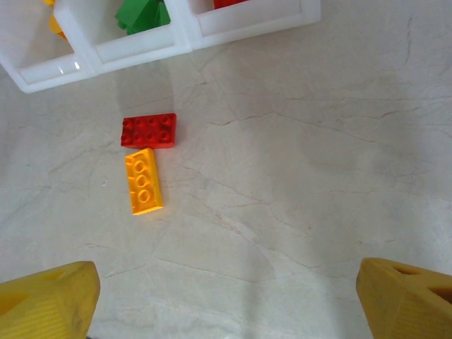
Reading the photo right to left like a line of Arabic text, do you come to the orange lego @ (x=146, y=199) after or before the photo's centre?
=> after
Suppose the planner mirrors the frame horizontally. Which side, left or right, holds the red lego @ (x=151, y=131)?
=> right
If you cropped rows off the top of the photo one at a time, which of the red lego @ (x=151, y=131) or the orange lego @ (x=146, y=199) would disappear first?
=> the red lego
